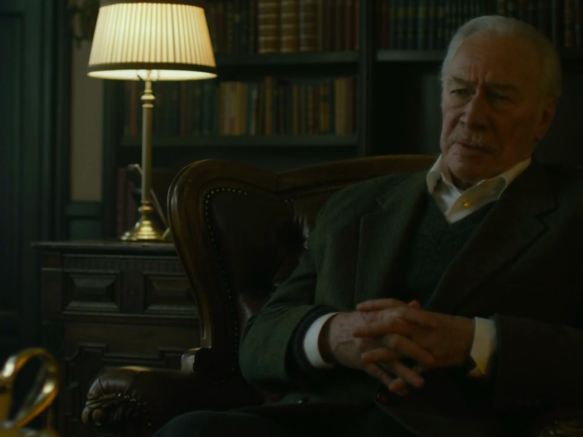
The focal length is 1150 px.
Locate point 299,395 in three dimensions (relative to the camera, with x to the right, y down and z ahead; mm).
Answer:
(12, 281, 1826)

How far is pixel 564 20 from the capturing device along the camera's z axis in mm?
3522

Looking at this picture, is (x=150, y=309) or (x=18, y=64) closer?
(x=150, y=309)

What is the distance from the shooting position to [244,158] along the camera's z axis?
4.06 metres

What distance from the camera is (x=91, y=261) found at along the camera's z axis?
10.1ft

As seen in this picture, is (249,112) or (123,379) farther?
(249,112)

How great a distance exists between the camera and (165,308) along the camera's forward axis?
3.03 m

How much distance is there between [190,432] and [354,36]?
7.58 ft

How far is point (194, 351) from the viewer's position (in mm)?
2032

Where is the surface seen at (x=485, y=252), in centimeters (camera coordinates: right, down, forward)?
(30, 5, 175)

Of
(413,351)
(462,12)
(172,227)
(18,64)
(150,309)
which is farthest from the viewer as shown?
(18,64)

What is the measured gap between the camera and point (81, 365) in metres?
3.12

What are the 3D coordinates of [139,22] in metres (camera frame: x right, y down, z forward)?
(-0.40, -0.52, 3.06)

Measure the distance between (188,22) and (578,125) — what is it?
55.7 inches

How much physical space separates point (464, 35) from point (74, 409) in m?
1.71

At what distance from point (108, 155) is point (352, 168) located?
1.76 metres

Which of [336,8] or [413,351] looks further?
[336,8]

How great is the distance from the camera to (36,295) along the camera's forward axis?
417cm

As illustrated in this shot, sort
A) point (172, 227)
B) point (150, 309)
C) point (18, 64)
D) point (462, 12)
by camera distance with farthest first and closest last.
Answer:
point (18, 64)
point (462, 12)
point (150, 309)
point (172, 227)

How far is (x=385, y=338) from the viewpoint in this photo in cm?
166

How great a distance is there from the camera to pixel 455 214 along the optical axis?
187 cm

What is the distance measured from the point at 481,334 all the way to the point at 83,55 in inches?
112

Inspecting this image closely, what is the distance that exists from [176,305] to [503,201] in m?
1.40
